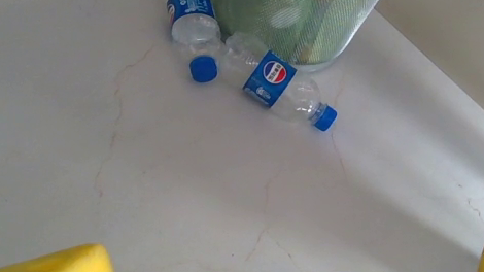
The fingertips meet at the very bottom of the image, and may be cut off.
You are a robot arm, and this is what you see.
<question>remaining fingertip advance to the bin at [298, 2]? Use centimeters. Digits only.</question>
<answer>38.9</answer>
